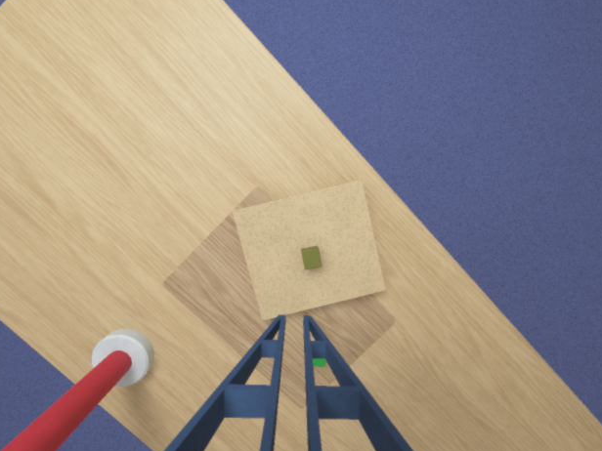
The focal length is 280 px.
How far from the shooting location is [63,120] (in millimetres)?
428

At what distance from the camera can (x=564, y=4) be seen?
1177mm

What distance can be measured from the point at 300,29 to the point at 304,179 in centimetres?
103.6

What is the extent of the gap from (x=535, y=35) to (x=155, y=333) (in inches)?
68.87

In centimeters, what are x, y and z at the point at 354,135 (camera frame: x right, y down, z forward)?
(23.4, -39.7, 122.6)

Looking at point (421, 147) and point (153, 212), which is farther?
point (421, 147)

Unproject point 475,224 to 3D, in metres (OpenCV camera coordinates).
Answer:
(0.804, -0.008, 1.289)

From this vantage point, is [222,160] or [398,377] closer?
[222,160]

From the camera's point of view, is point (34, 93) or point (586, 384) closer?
point (34, 93)

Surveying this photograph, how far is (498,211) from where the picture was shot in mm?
1284

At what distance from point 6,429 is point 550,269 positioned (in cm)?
269.5

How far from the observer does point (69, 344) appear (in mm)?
473

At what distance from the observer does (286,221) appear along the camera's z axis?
430mm

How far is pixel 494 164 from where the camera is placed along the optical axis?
1257mm

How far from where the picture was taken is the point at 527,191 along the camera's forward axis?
4.186 ft

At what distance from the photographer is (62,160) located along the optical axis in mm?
436

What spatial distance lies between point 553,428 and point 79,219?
2.949 feet
